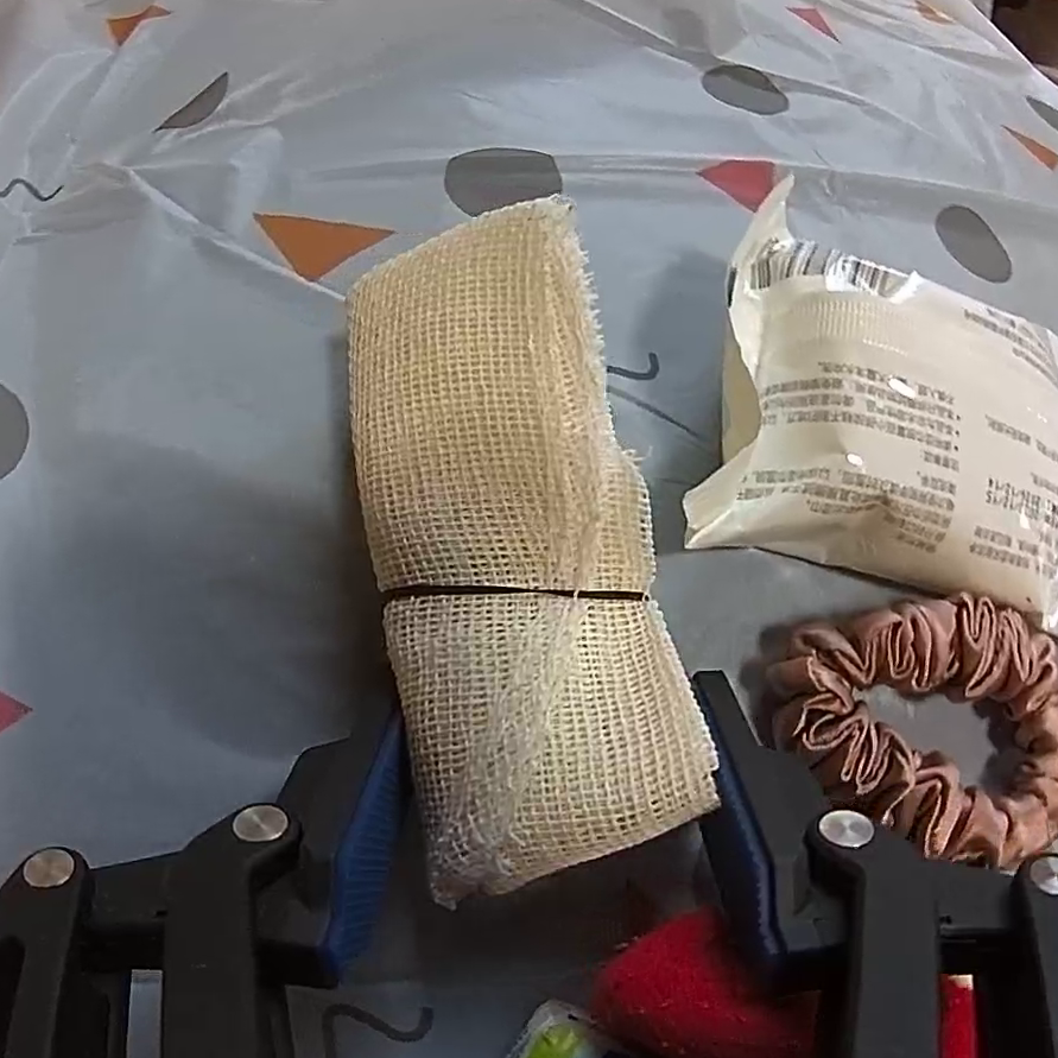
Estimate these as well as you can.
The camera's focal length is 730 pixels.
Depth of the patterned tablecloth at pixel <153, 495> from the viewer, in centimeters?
13.0

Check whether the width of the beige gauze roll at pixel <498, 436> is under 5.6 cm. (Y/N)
Y

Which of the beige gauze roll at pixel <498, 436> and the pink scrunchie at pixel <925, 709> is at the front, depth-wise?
beige gauze roll

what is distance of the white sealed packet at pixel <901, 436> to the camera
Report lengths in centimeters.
12.3

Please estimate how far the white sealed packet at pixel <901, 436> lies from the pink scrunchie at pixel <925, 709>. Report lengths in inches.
2.2

